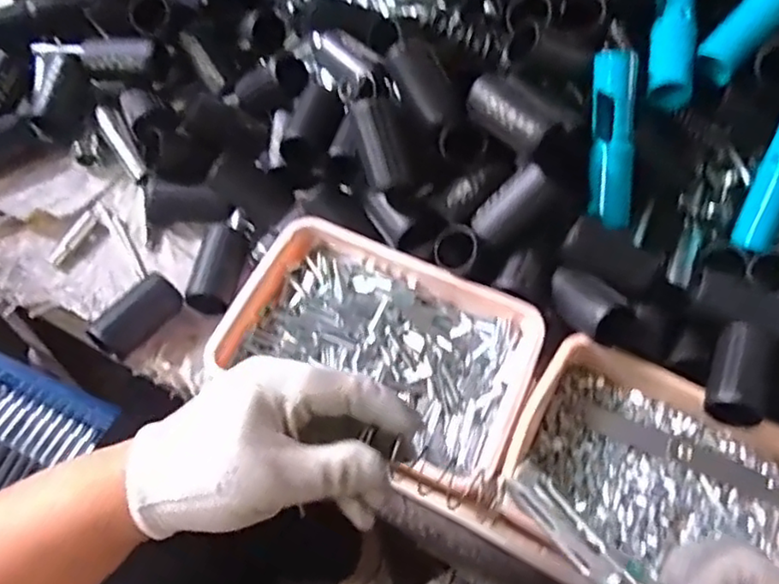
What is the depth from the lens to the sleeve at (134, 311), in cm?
45.5
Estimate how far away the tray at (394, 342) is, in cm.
44.6
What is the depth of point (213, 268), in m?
0.473
